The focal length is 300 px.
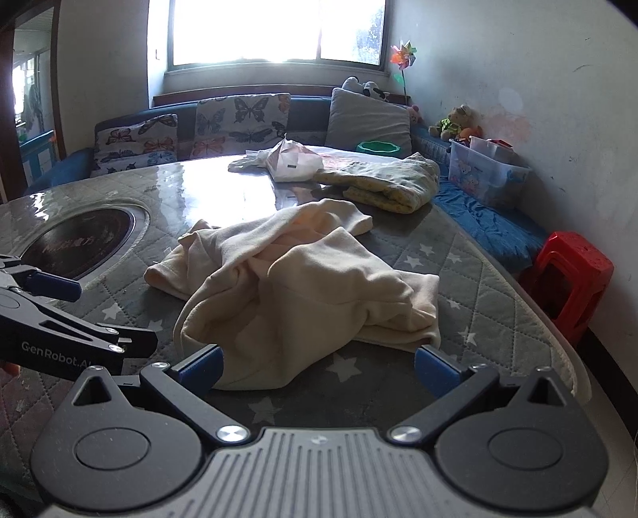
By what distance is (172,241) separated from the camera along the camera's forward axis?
1.121 ft

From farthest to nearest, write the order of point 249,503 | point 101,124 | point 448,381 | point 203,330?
point 101,124, point 203,330, point 448,381, point 249,503

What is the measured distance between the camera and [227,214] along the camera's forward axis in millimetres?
404

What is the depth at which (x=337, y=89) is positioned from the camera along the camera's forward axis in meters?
1.78

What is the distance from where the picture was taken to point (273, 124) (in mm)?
1721

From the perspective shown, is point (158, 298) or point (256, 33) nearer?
point (158, 298)

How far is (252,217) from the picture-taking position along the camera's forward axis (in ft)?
1.31

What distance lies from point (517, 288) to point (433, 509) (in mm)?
364

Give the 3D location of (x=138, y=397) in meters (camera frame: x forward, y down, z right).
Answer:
(0.072, 0.037, -0.054)

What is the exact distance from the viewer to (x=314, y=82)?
228.4cm

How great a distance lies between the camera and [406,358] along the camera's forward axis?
226 mm

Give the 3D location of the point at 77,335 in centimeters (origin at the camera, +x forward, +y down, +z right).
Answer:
(10.0, 2.7, -11.1)

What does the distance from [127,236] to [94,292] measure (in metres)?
0.12

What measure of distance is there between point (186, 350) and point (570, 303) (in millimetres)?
1225

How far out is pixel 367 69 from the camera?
2349mm

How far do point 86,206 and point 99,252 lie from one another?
216 millimetres

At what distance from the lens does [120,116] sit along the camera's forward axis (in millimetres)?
1544

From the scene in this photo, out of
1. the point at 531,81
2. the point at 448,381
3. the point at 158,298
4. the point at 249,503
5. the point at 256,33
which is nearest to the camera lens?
the point at 249,503

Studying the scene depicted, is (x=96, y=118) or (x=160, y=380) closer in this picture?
(x=160, y=380)

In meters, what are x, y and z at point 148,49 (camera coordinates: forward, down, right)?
(1.333, -1.567, -1.180)

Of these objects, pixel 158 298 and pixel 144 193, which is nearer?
pixel 158 298

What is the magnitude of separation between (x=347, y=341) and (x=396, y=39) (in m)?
3.02

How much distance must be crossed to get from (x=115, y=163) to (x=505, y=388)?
2020 millimetres
